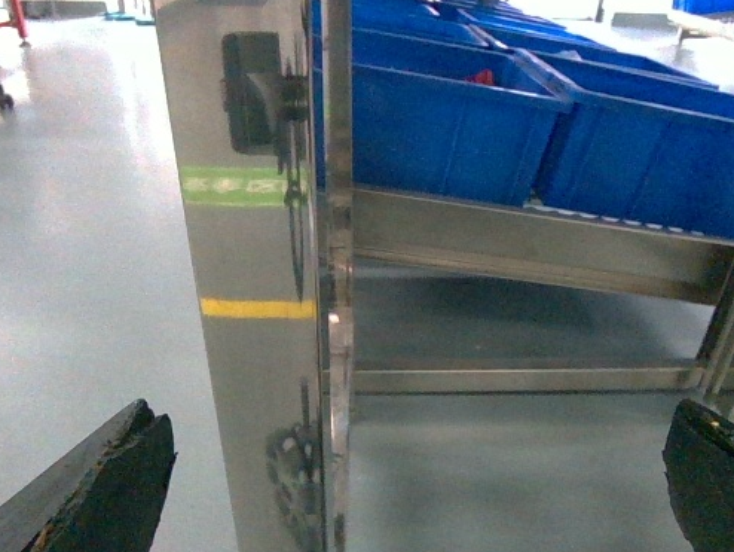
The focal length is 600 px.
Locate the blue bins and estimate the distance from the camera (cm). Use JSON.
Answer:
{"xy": [449, 127], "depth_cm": 82.7}

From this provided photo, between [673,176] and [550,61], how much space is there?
0.37 metres

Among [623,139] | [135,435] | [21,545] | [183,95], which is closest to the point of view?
[21,545]

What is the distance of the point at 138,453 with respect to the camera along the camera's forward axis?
87 mm

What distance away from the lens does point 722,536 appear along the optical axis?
0.09 metres

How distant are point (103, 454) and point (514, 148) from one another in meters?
0.83

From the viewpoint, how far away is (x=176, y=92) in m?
0.15

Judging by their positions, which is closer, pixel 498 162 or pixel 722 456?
pixel 722 456

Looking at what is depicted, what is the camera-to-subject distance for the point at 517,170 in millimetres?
863

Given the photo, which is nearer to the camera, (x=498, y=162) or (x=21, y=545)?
(x=21, y=545)

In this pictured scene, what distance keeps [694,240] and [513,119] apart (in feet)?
1.05

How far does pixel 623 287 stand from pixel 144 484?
0.92m

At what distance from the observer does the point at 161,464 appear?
9.6 cm

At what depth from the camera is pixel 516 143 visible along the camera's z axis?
84.2 centimetres

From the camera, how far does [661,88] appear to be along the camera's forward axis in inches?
45.28

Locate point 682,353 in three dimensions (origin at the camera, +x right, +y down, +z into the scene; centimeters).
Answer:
(58.5, 14.3, 110.0)

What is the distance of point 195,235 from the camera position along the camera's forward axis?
0.17 metres

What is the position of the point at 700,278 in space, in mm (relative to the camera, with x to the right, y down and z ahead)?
(503, 4, 898)
